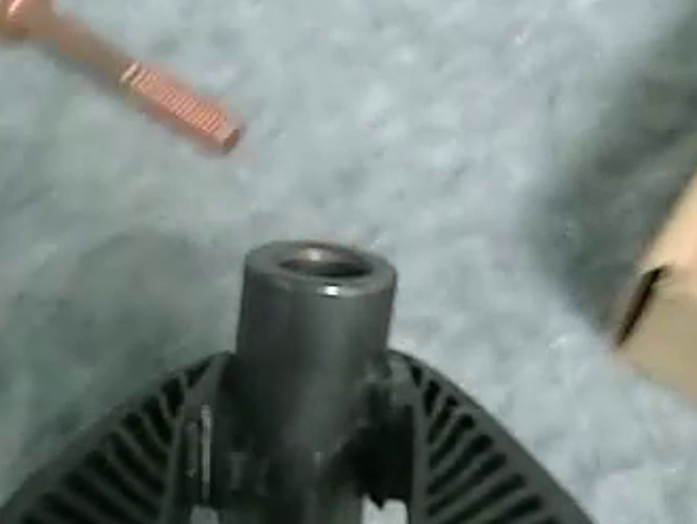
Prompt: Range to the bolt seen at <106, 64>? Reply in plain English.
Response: Maybe 22.9 cm.

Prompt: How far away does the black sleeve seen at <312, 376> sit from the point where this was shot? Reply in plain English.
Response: It's 11.2 cm away.

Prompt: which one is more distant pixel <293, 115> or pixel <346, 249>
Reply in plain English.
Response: The more distant is pixel <293, 115>.

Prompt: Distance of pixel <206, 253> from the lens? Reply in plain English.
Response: I'd estimate 21.1 cm.

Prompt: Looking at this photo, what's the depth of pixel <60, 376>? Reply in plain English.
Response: Approximately 20.0 cm.

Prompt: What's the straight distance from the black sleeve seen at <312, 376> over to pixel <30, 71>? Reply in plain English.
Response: approx 15.8 cm

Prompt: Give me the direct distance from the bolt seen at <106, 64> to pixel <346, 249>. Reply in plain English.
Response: Around 12.5 cm.

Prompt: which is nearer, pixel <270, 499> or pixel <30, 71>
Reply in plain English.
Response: Pixel <270, 499> sits closer.

